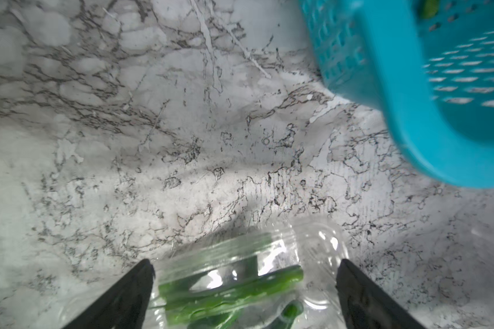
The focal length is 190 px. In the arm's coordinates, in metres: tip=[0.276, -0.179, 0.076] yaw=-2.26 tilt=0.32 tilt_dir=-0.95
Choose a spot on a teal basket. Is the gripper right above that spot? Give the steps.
Teal basket: at (389, 75)
Spot straight below the gripper: (232, 207)
Offset right in the picture ≈ 0.038 m
Offset up in the picture ≈ 0.077 m
Picture right, in the arm's axes = (cos(yaw), sin(yaw)) = (cos(-2.26), sin(-2.26)) = (-0.636, -0.772)
Picture up, in the arm's axes = (-sin(yaw), cos(yaw)) = (0.772, -0.636)
Move = offset right × picture right + offset up × picture up = 0.038 × (-0.636, -0.772) + 0.077 × (0.772, -0.636) = (0.035, -0.078) m
New position = tip + move = (0.276, -0.179) + (0.035, -0.078) = (0.311, -0.257) m
Length of the move = √(0.035² + (-0.078)²) = 0.085 m
Lined up (within 0.02 m)? 0.085 ≥ 0.02, so no
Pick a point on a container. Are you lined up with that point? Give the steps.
Container: at (302, 245)
Spot straight below the gripper: (232, 207)
Offset right in the picture ≈ 0.062 m
Offset up in the picture ≈ -0.034 m
Picture right, in the arm's axes = (cos(yaw), sin(yaw)) = (cos(-2.26), sin(-2.26)) = (-0.636, -0.772)
Picture up, in the arm's axes = (-sin(yaw), cos(yaw)) = (0.772, -0.636)
Move = offset right × picture right + offset up × picture up = 0.062 × (-0.636, -0.772) + (-0.034) × (0.772, -0.636) = (-0.066, -0.026) m
New position = tip + move = (0.276, -0.179) + (-0.066, -0.026) = (0.210, -0.205) m
Length of the move = √((-0.066)² + (-0.026)²) = 0.071 m
Lined up (within 0.02 m)? 0.071 ≥ 0.02, so no
